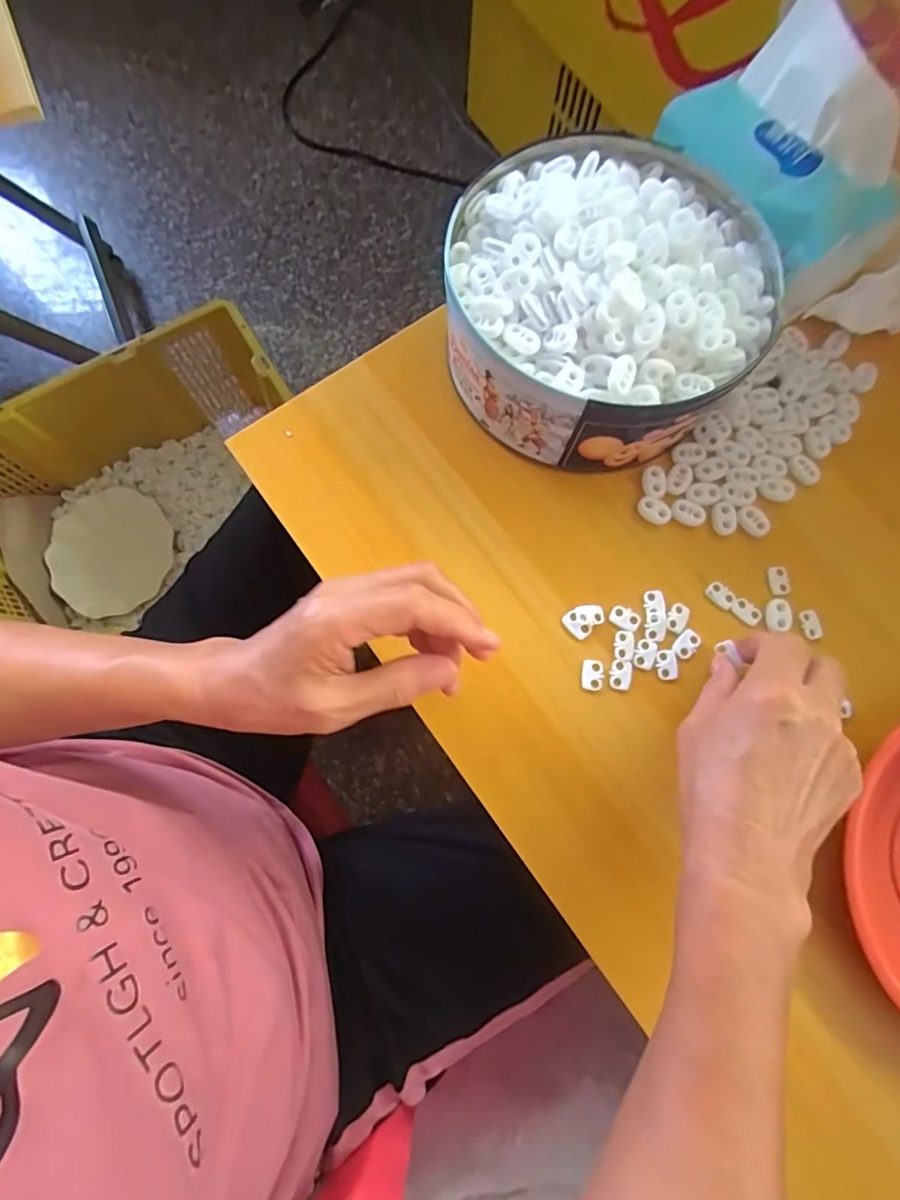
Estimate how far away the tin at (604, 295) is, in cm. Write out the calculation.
Opposite edges: (445, 297), (784, 297)
Physical span ≈ 21.2 cm
Apparent span = 784 - 445 = 339 px
Focal length ≈ 550 px
Distance = focal length · physical span / apparent span = 550 · 21.2 / 339 = 34.4 cm
